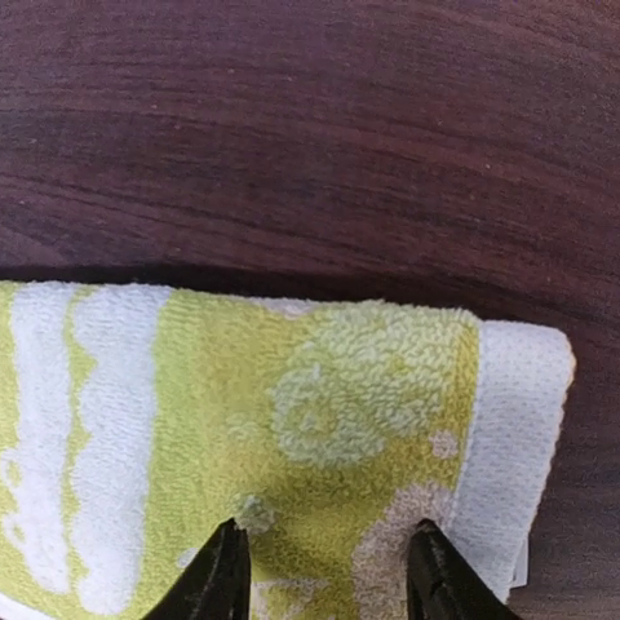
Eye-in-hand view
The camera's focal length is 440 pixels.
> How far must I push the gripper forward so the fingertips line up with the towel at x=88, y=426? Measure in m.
0.016 metres
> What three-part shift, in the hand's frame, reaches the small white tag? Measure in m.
Right 0.052 metres, down 0.015 metres and back 0.004 metres
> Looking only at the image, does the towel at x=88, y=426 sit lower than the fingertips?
Nope
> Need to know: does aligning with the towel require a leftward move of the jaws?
Yep
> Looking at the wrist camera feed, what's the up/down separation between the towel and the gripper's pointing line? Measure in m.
Up 0.019 metres
